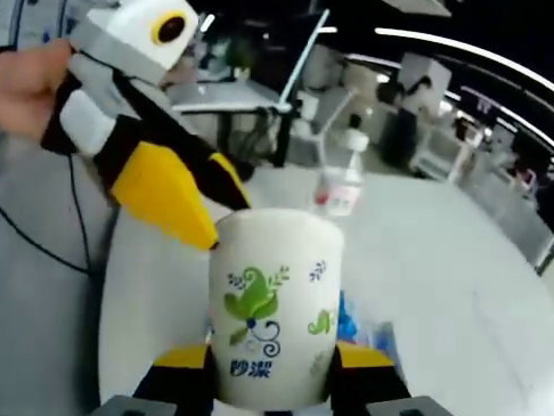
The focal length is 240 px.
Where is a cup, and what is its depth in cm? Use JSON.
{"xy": [271, 312], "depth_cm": 8.3}
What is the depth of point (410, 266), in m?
0.354
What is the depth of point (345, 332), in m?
0.213
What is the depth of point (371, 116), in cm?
348.7
